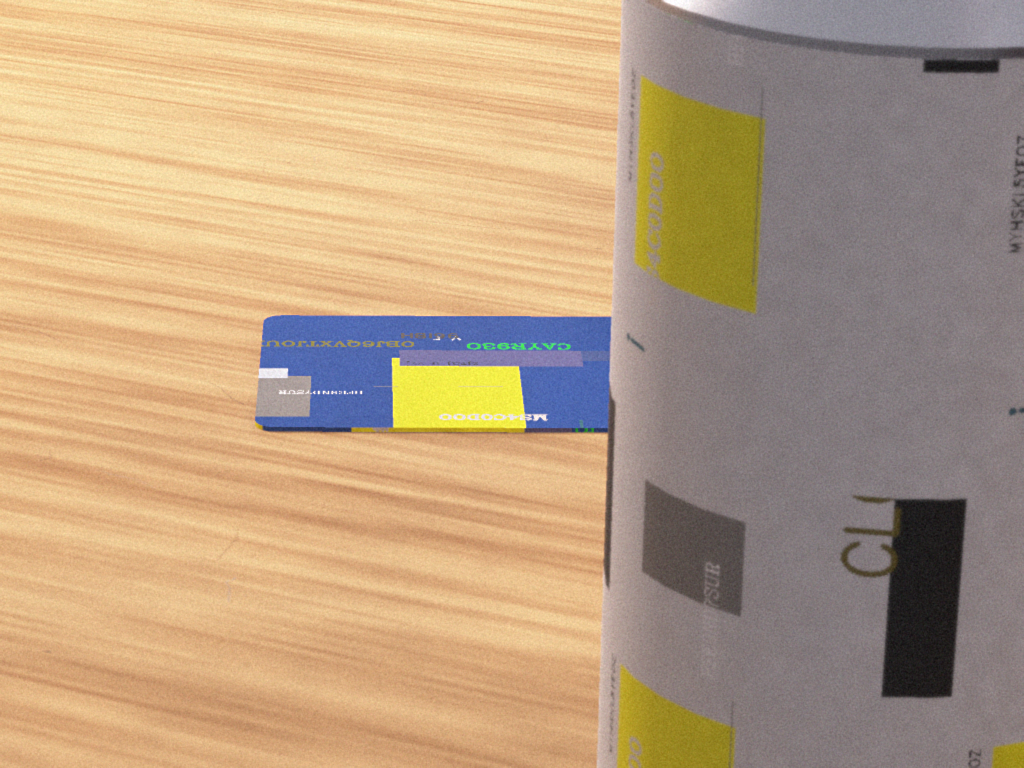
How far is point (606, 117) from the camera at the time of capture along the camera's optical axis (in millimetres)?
714

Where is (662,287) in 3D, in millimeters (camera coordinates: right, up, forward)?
(14, 9, 298)

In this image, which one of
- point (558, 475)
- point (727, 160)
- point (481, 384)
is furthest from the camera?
point (481, 384)

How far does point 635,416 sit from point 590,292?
0.990 feet

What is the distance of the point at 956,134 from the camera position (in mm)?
279

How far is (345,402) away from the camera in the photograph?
0.551 m

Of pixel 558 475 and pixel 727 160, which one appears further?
pixel 558 475

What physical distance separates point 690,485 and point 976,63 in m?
0.049

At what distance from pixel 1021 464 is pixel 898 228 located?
0.084 ft

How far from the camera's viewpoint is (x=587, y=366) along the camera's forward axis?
56.9 cm

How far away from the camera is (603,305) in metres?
0.601

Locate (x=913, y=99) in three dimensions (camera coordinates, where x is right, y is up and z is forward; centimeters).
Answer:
(3.4, 2.4, 27.8)

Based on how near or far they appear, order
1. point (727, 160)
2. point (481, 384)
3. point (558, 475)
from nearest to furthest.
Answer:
point (727, 160)
point (558, 475)
point (481, 384)

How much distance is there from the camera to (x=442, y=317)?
590 millimetres

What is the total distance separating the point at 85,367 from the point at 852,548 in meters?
0.292

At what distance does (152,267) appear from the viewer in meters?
0.615

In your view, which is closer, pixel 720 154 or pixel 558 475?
pixel 720 154

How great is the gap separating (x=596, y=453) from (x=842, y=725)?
9.27 inches

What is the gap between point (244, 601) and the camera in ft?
1.569

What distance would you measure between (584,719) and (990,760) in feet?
0.483

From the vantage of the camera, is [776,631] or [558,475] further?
[558,475]

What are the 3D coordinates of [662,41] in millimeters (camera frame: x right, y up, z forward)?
(13, 30, 291)

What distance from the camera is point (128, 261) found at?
0.618m
